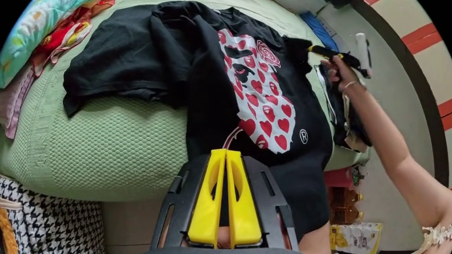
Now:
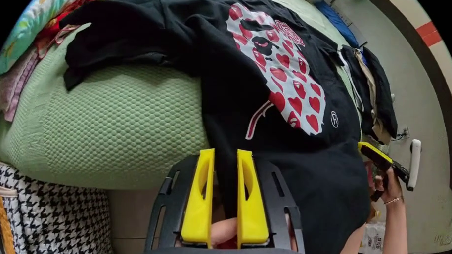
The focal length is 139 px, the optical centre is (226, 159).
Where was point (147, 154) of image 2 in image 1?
[142, 175]
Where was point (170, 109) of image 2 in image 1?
[158, 139]
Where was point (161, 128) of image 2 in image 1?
[152, 154]
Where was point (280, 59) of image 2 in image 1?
[254, 85]
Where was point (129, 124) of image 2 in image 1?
[126, 152]
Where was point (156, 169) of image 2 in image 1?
[149, 186]
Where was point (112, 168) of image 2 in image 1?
[113, 185]
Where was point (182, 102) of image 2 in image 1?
[168, 133]
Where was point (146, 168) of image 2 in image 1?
[141, 185]
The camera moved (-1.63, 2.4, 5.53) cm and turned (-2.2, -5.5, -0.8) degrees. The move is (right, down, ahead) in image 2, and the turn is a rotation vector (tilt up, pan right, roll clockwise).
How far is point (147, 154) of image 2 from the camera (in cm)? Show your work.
In image 1: (142, 175)
Lens distortion: too large to triangulate
Depth ≈ 17.5 cm
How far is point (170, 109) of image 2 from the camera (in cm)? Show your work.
In image 1: (158, 139)
Lens distortion: too large to triangulate
Depth ≈ 17.5 cm
